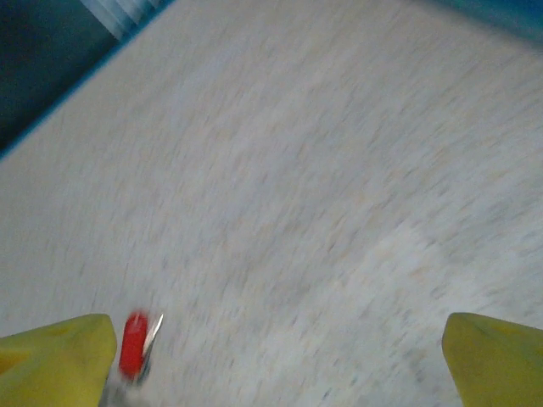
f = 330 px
Work out how far the red-headed key at (134, 343) is from the camera's viewpoint. Reply in plain English.
From the lens, the red-headed key at (134, 343) is about 0.258 m away.
How far does the spot at pixel (380, 375) lie from the point of view of this shot? Reply in plain English.
The estimated depth of the spot at pixel (380, 375) from the camera is 0.186 m.
From this vantage point, how far off is the spot at pixel (121, 305)? Reply in plain English.
Relative to the camera, the spot at pixel (121, 305) sits at a depth of 0.283 m.
Please report the distance between the lens and the spot at pixel (434, 139). Reply in plain English.
The range from the camera to the spot at pixel (434, 139) is 0.228 m.
